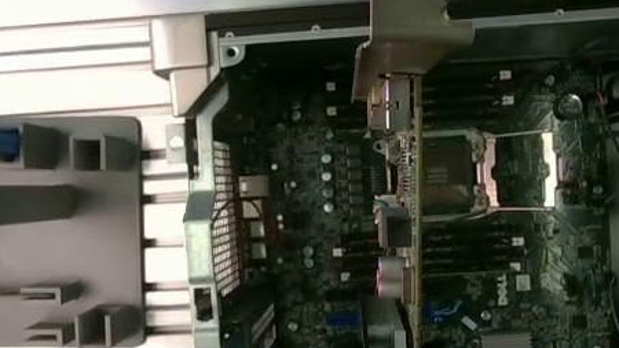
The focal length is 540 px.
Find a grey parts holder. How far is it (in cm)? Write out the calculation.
Location: (33, 240)
Edge pixels: (33, 121), (33, 344)
Apparent size = 344 - 121 = 223 px
Actual size ≈ 19.2 cm
Distance from the camera = focal length * actual size / apparent size = 540 * 19.2 / 223 = 46.5 cm
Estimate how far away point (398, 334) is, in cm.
14.0
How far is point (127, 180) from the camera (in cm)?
48.0
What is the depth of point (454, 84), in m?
0.45
